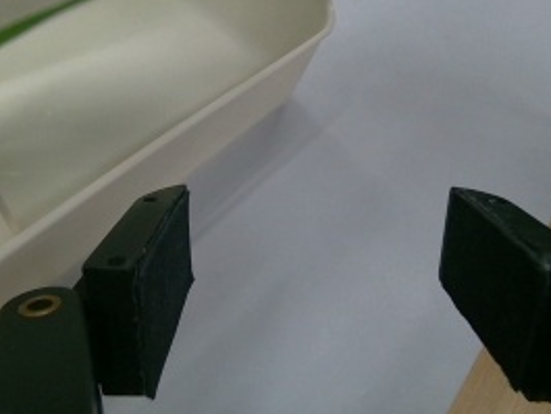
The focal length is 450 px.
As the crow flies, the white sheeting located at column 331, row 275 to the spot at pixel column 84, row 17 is 18.5 cm.
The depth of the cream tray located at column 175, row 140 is 15.1 cm.
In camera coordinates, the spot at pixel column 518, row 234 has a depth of 8.2 cm.
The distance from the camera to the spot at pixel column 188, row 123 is 15.1 cm.
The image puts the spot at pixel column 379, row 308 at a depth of 19.5 cm.
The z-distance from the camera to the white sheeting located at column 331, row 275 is 19.7 cm.
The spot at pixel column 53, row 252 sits 13.8 cm from the camera.
